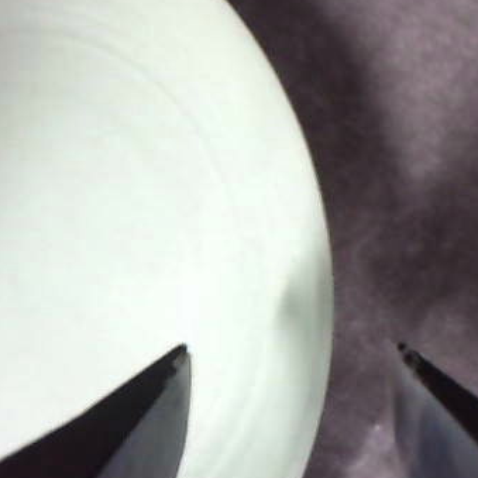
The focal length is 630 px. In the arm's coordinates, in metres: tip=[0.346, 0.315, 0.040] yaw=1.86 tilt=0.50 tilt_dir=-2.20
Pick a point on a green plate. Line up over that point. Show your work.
Green plate: pixel (51, 213)
Spot straight below the gripper: (308, 355)
Offset right in the picture ≈ -0.081 m
Offset up in the picture ≈ 0.032 m
Picture right, in the arm's axes = (cos(yaw), sin(yaw)) = (cos(1.86), sin(1.86)) = (-0.285, 0.958)
Picture up, in the arm's axes = (-sin(yaw), cos(yaw)) = (-0.958, -0.285)
Move = offset right × picture right + offset up × picture up = -0.081 × (-0.285, 0.958) + 0.032 × (-0.958, -0.285) = (-0.008, -0.087) m
Goal = tip + move = (0.346, 0.315) + (-0.008, -0.087) = (0.338, 0.228) m
Distance to move = √((-0.008)² + (-0.087)²) = 0.087 m
Lined up to begin with (within 0.02 m)? 0.087 ≥ 0.02, so no
